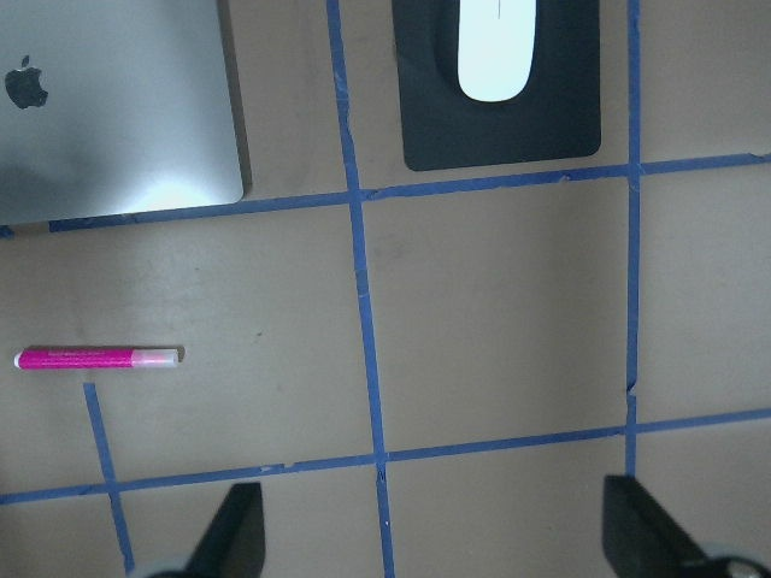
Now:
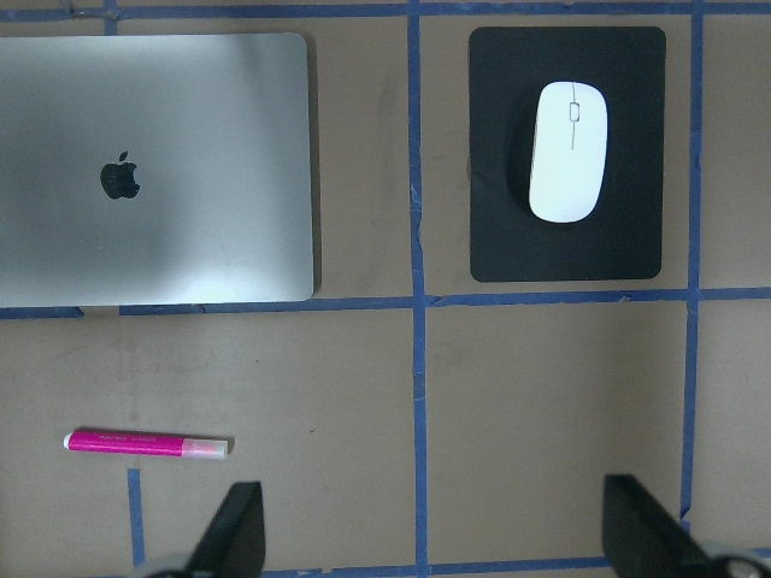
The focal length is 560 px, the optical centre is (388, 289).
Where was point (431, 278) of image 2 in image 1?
[365, 171]
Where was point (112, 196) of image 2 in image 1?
[20, 106]
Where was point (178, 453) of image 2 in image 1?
[129, 364]
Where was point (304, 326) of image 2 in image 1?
[239, 230]
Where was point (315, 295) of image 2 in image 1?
[246, 197]
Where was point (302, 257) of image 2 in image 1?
[228, 157]
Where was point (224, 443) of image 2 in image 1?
[174, 352]
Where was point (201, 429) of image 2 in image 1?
[149, 339]
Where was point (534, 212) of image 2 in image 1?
[465, 93]
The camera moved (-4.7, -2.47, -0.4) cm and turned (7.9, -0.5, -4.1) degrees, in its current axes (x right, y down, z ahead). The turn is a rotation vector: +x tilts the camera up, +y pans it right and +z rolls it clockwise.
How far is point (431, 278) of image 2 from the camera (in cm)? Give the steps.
Match in image 1: (365, 171)
Lens distortion: small
Without the rotation = (365, 171) rotated by (-7.9, 0.5, 4.1) degrees = (376, 249)
Parallax in x = 376 - 431 = -55 px
Pixels from centre = 376 - 388 = -12 px
Depth = (focal length * move right - pixels from centre * move ahead) / parallax = (560 * (-4.7) - (-12) * (-0.4)) / (-55) = (-2632 - 4.8) / (-55) = -2636.8 / (-55) = 47.9 cm
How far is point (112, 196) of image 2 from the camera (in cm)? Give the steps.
Match in image 1: (20, 106)
Lens distortion: small
Without the rotation = (20, 106) rotated by (-7.9, 0.5, 4.1) degrees = (51, 165)
Parallax in x = 51 - 112 = -61 px
Pixels from centre = 51 - 388 = -337 px
Depth = (focal length * move right - pixels from centre * move ahead) / parallax = (560 * (-4.7) - (-337) * (-0.4)) / (-61) = (-2632 - 134.8) / (-61) = -2766.8 / (-61) = 45.4 cm
